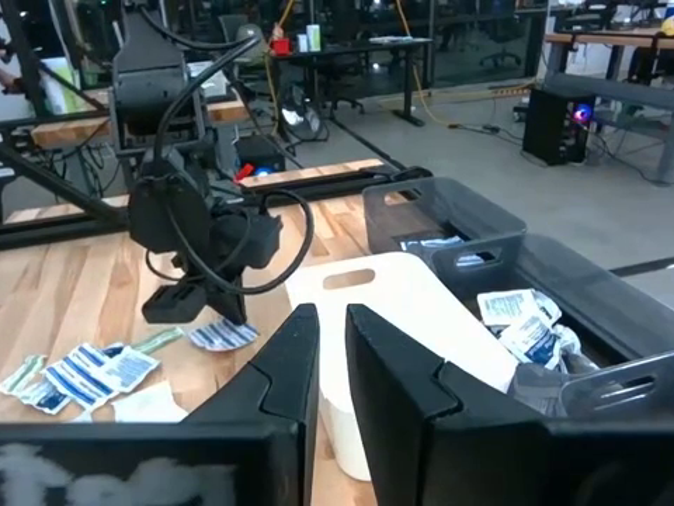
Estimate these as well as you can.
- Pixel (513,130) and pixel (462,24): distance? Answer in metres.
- around 1.220 metres
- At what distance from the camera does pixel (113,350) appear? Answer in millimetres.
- around 466 millimetres
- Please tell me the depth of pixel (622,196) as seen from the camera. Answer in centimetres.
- around 275.5 centimetres
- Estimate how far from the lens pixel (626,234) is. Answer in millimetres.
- around 2352 millimetres
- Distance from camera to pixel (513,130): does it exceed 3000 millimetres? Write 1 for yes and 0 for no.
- 1
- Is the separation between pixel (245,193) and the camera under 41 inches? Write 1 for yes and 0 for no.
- 1
